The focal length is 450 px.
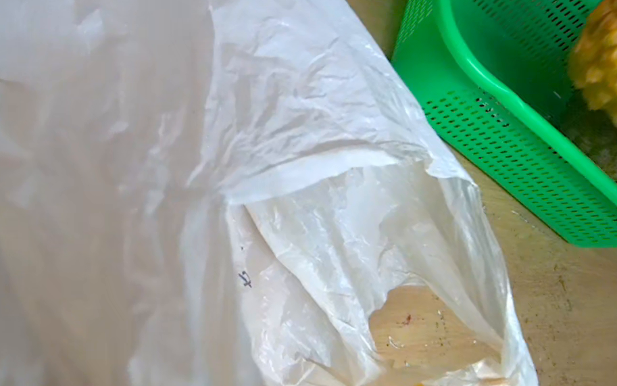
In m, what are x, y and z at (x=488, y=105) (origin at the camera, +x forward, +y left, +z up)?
(0.420, -0.142, 0.068)

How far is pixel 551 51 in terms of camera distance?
0.623m

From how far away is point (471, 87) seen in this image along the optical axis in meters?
0.409

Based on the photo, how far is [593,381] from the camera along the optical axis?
52.6 centimetres

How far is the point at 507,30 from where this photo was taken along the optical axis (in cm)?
60.7

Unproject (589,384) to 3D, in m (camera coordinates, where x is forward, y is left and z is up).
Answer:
(0.521, -0.265, -0.177)

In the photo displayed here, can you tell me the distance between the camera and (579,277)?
572 mm

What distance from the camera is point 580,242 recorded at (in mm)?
558

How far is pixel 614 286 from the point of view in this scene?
0.608 meters

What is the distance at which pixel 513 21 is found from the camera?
600 millimetres

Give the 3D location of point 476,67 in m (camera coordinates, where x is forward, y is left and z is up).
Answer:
(0.385, -0.121, 0.090)

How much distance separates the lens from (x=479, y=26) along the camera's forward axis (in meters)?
0.597
